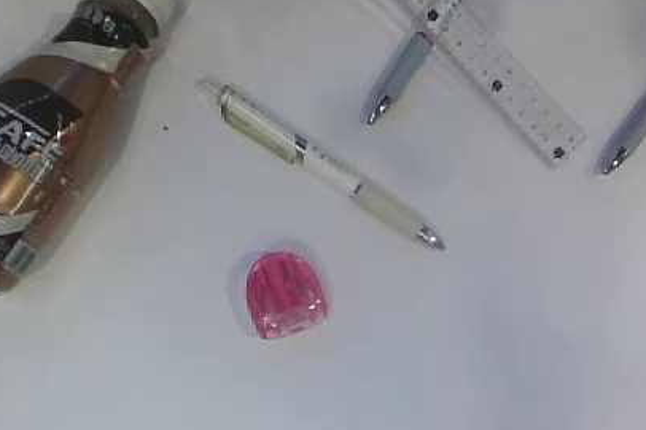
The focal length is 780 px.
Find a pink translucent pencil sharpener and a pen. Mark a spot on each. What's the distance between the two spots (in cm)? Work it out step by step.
Pink translucent pencil sharpener: pixel (287, 301), depth ≈ 38.4 cm
Pen: pixel (255, 121), depth ≈ 39.9 cm
Difference across the image ≈ 9.3 cm
Depth difference = 39.9 − 38.4 = 1.5 cm
Straight-line distance = √(difference across the image² + depth difference²) = √(9.3² + 1.5²) = 9.4 cm
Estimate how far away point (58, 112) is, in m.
0.343
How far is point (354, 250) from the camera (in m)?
0.408
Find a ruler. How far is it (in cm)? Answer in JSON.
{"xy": [457, 34], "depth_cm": 42.1}
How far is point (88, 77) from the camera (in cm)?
35.3
